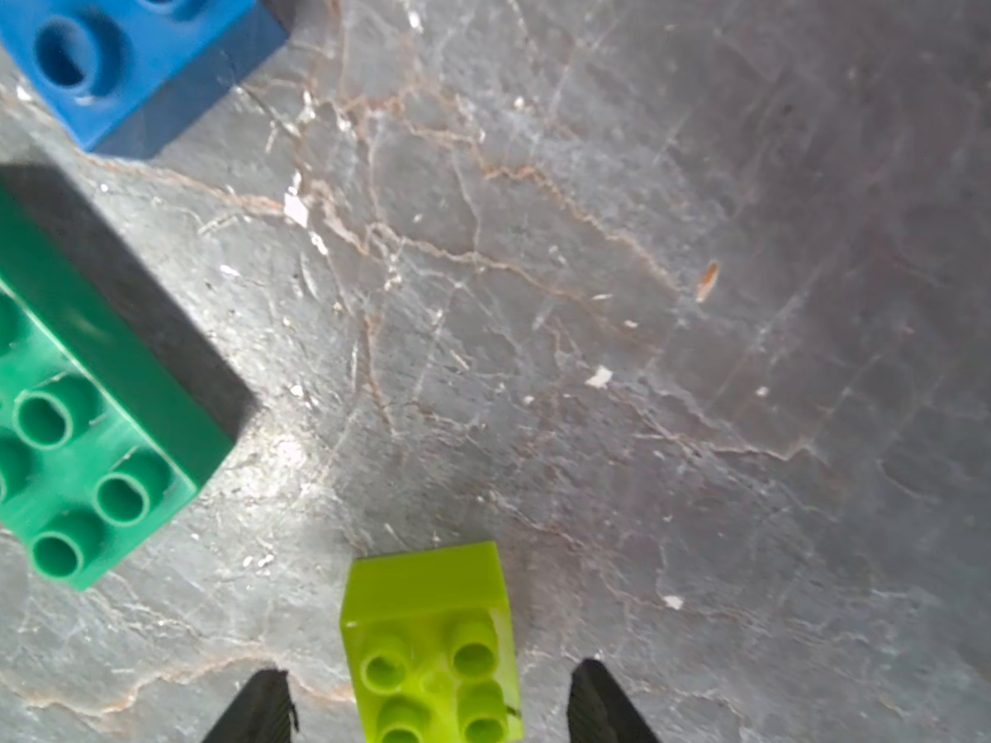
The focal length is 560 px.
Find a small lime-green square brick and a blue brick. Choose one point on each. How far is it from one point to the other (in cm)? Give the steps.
Small lime-green square brick: pixel (427, 615), depth ~ 10.0 cm
Blue brick: pixel (124, 10), depth ~ 7.4 cm
Offset in the image plane ~ 9.4 cm
Depth offset = 10.0 - 7.4 = 2.6 cm
Total distance = sqrt(offset in the image plane**2 + depth offset**2) = sqrt(9.4**2 + 2.6**2) = 9.8 cm
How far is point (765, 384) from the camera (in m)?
0.109
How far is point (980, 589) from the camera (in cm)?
12.4
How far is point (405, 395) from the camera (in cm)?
10.9
